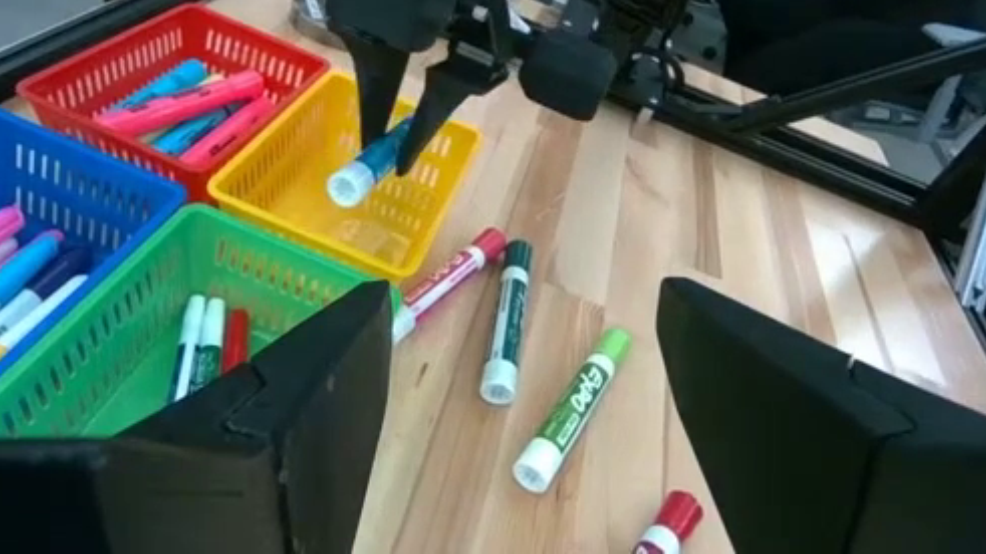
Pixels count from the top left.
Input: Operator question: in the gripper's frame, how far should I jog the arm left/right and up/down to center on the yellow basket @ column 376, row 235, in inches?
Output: Go 2.9 inches to the left and 4.4 inches down.
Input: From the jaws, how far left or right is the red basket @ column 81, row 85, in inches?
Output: 9.5 inches to the left.
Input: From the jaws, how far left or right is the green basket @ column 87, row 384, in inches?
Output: 6.8 inches to the left.
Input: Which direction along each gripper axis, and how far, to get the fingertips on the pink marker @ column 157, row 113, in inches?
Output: The fingertips will meet the pink marker @ column 157, row 113 after a gripper-frame move of 8.0 inches to the left, 1.2 inches down and 11.4 inches forward.
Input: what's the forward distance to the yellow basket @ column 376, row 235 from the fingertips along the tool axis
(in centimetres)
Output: 29.1 centimetres or so.
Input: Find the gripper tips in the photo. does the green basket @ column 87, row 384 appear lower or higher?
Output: The green basket @ column 87, row 384 is lower in the photo.
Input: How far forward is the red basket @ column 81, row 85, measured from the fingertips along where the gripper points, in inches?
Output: Something like 11.2 inches.
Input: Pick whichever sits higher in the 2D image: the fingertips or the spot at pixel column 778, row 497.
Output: The fingertips are higher in the 2D image.
